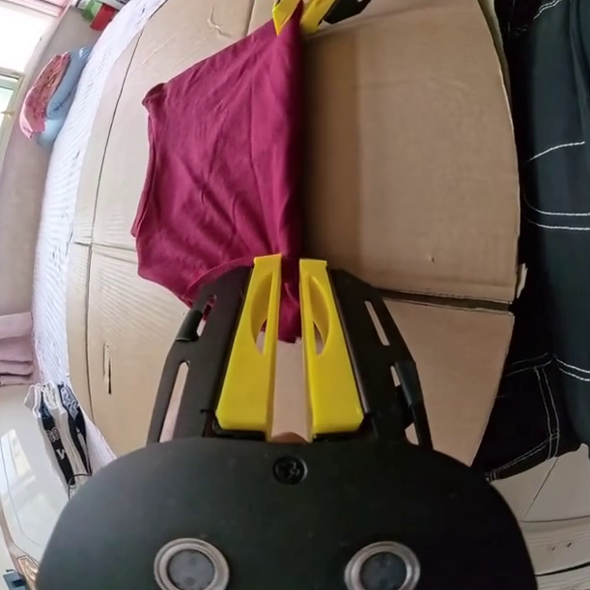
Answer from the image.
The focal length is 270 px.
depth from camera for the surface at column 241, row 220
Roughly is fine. around 0.25 metres
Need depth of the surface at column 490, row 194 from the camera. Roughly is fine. around 0.17 metres
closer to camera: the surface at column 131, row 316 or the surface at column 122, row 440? the surface at column 131, row 316
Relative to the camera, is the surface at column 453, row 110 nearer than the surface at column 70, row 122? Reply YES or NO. YES
